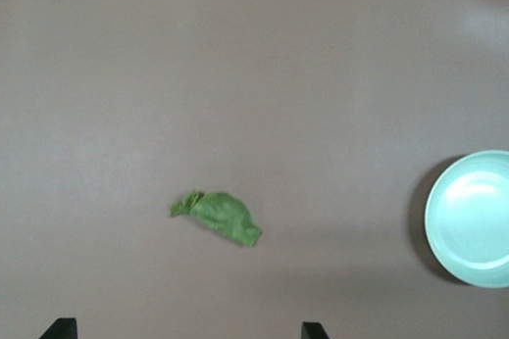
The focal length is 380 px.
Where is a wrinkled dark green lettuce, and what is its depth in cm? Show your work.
Pixel: (219, 217)
Opposite edges: (182, 198), (260, 230)
Size in pixels = sqrt((260 - 182)^2 + (230 - 198)^2) = 84 px
Actual size ≈ 12.6 cm
Distance = focal length * actual size / size in pixels = 380 * 12.6 / 84 = 57.0 cm
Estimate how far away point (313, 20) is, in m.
0.570
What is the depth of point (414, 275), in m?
0.573
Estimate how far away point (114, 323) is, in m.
0.575
